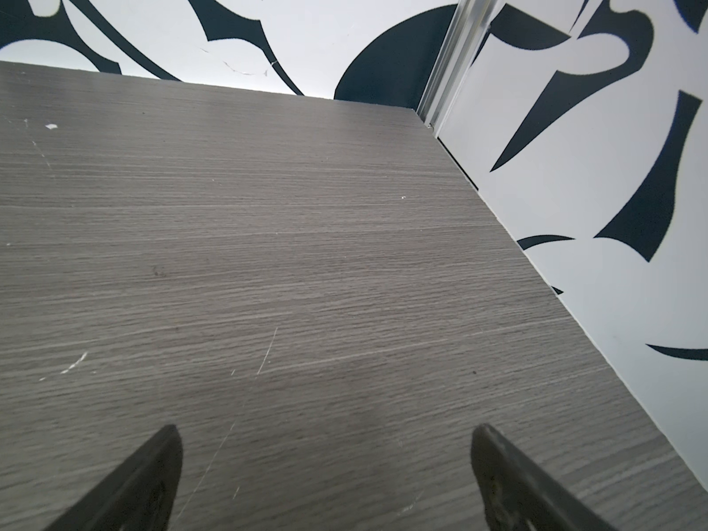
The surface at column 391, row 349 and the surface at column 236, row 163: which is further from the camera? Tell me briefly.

It's the surface at column 236, row 163.

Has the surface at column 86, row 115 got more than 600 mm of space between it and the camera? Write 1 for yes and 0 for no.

0

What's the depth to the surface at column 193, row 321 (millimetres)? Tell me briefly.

The depth is 164 mm.

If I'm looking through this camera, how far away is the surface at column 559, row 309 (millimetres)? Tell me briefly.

Approximately 257 mm.

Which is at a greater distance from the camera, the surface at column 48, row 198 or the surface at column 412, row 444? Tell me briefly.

The surface at column 48, row 198, by depth.

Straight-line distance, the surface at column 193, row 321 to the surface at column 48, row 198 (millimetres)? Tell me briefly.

roughly 140 mm

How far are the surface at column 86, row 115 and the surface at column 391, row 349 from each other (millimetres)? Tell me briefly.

My estimate is 328 mm.

